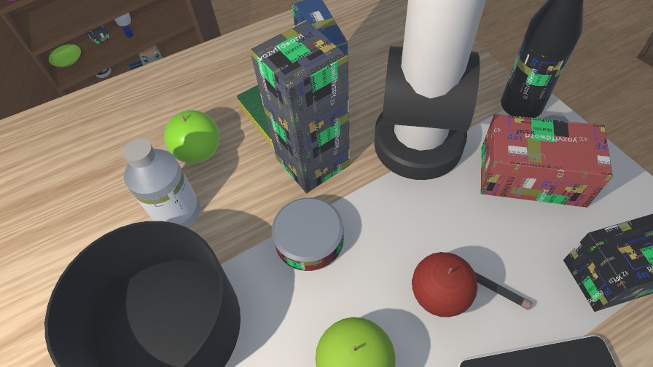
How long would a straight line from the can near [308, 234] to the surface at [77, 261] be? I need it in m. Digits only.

0.243

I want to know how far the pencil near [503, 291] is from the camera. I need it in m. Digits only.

0.525

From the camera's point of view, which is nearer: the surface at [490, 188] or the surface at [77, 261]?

surface at [77, 261]

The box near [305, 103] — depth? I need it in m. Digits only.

0.487

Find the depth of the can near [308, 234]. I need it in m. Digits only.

0.548

